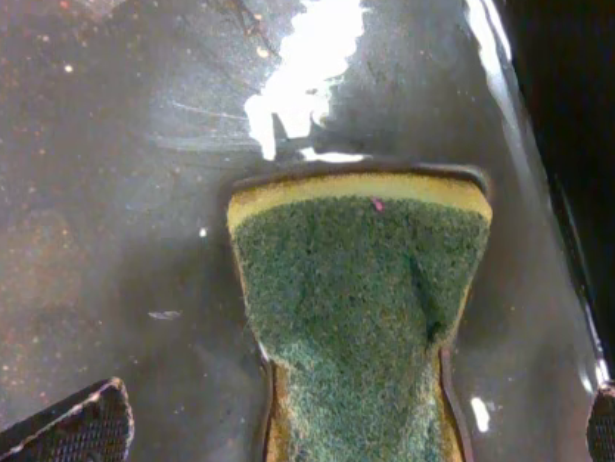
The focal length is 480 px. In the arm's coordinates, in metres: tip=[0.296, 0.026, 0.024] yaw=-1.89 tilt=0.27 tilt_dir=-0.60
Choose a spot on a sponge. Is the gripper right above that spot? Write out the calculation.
Sponge: at (359, 244)
Spot straight below the gripper: (354, 392)
Error right in the picture ~ 0.001 m
Error up in the picture ~ 0.031 m
Picture right, in the arm's axes = (cos(yaw), sin(yaw)) = (cos(-1.89), sin(-1.89)) = (-0.314, -0.949)
Picture up, in the arm's axes = (-sin(yaw), cos(yaw)) = (0.949, -0.314)
Move = error right * picture right + error up * picture up = 0.001 * (-0.314, -0.949) + 0.031 * (0.949, -0.314) = (0.029, -0.011) m
Goal = tip + move = (0.296, 0.026) + (0.029, -0.011) = (0.325, 0.015) m
Distance to move = sqrt(0.029**2 + (-0.011)**2) = 0.031 m
Lined up (within 0.02 m)? 0.031 >= 0.02, so no
